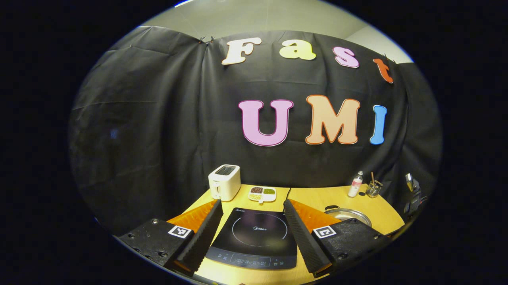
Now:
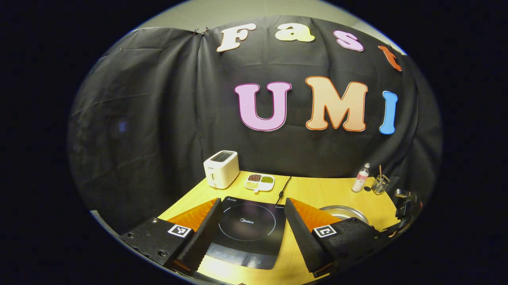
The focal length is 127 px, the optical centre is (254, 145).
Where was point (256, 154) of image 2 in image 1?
[257, 168]
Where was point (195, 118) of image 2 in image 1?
[196, 130]
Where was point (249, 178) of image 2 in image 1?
[251, 190]
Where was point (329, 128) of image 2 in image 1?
[326, 142]
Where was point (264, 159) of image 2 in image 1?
[265, 172]
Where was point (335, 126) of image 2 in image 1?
[331, 140]
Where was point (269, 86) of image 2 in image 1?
[272, 103]
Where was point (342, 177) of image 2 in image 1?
[337, 185]
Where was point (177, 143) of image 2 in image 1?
[179, 155]
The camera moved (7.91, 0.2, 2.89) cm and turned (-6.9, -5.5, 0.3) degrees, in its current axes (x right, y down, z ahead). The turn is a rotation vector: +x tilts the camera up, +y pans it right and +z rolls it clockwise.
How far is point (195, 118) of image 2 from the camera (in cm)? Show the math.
In image 1: (196, 130)
Lens distortion: too large to triangulate
Estimated depth ~ 70.6 cm
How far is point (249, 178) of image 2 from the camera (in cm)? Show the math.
In image 1: (251, 190)
Lens distortion: too large to triangulate
Estimated depth ~ 67.1 cm
